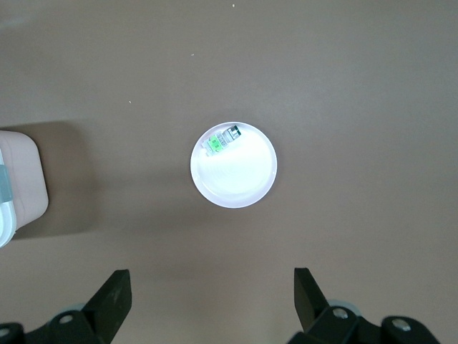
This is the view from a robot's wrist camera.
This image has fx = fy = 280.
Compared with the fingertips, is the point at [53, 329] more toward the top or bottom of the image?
The point at [53, 329] is closer to the bottom edge than the fingertips.
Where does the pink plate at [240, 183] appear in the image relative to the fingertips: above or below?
The pink plate at [240, 183] appears above the fingertips in the image.
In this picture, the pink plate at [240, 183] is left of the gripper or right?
Pretty sure it's right.
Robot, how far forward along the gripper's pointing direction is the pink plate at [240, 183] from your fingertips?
Roughly 44.7 centimeters.
